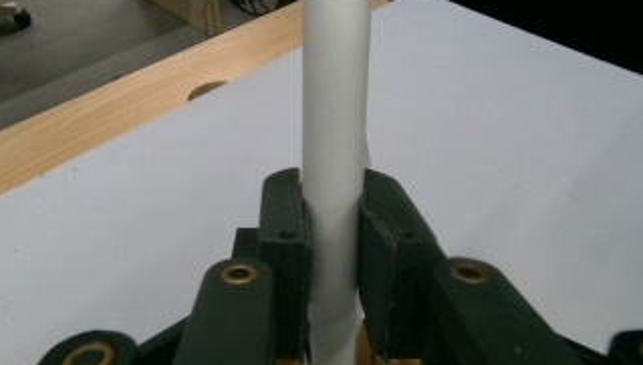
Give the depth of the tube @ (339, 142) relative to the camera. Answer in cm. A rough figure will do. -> 9
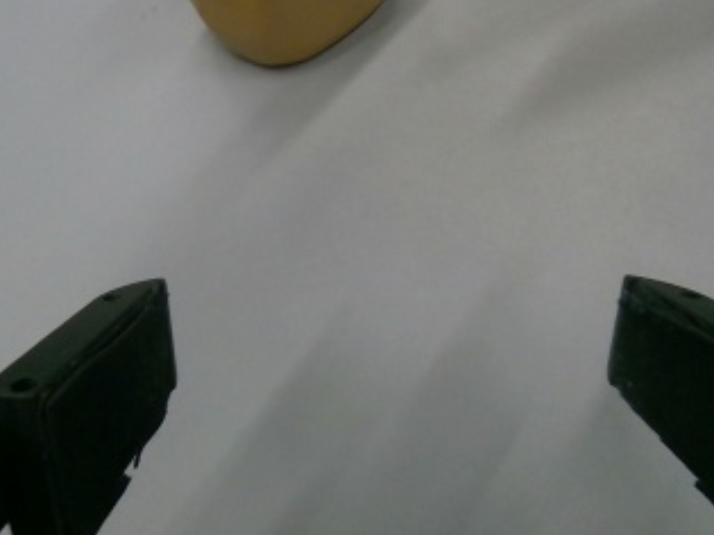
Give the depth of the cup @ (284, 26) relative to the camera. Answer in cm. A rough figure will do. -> 17
